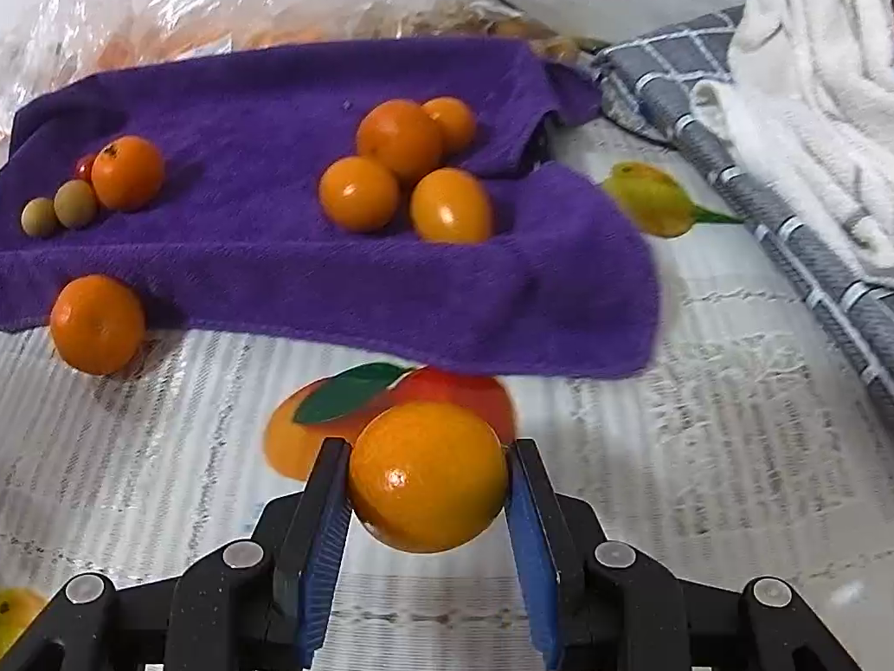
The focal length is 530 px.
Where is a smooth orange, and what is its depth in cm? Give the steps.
Location: (429, 477)
Endpoints: (350, 477), (507, 477)
Size in pixels = 507 - 350 = 157 px
Physical size ≈ 3.3 cm
Distance = focal length × physical size / size in pixels = 530 × 3.3 / 157 = 11.1 cm
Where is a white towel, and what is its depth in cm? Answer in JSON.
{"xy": [862, 145], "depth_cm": 17.3}
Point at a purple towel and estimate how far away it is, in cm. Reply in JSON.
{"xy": [237, 247], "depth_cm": 18.0}
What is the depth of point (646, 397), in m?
0.17
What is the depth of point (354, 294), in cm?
18.2
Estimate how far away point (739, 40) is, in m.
0.27
